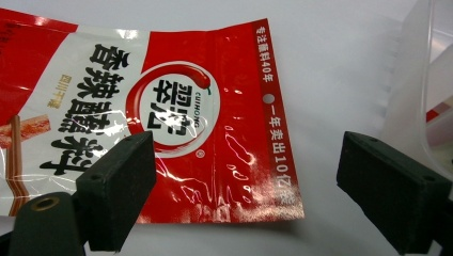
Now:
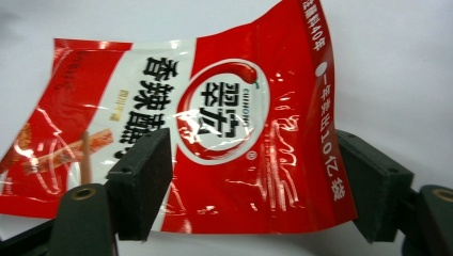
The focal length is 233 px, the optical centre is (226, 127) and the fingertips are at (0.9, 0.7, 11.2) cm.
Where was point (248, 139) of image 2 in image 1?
[198, 139]
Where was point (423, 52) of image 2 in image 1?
[341, 75]
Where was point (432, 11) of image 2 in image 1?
[349, 43]
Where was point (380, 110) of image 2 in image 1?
[308, 119]
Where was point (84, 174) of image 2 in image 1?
[12, 162]
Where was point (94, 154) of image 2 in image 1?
[26, 141]
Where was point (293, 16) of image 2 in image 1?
[247, 44]
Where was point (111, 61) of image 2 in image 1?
[51, 41]
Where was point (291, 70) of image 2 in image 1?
[242, 89]
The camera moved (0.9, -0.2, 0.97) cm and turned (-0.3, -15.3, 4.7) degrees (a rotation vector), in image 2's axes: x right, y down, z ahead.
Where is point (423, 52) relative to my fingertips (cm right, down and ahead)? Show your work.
Same point in image 1: (341, 75)
Lens distortion: small
Without the rotation = (341, 75) rotated by (0.3, 15.3, -4.7) degrees = (427, 49)
Shift in x = 427 - 423 = 4 px, too small to triangulate
Depth by eye ≈ 15.9 cm
Right of the camera ≈ 13.6 cm
Down from the camera ≈ -5.2 cm
Offset = (right, down, depth) - fingertips = (13.6, -5.2, 15.9) - (0.9, 0.7, 11.2) = (12.7, -5.9, 4.7) cm
Between the fingers? no
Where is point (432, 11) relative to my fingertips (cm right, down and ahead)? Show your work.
Same point in image 1: (349, 43)
Lens distortion: small
Without the rotation = (349, 43) rotated by (0.3, 15.3, -4.7) degrees = (435, 9)
Shift in x = 435 - 432 = 3 px, too small to triangulate
Depth by eye ≈ 17.7 cm
Right of the camera ≈ 15.8 cm
Down from the camera ≈ -8.9 cm
Offset = (right, down, depth) - fingertips = (15.8, -8.9, 17.7) - (0.9, 0.7, 11.2) = (14.9, -9.6, 6.5) cm
Between the fingers? no
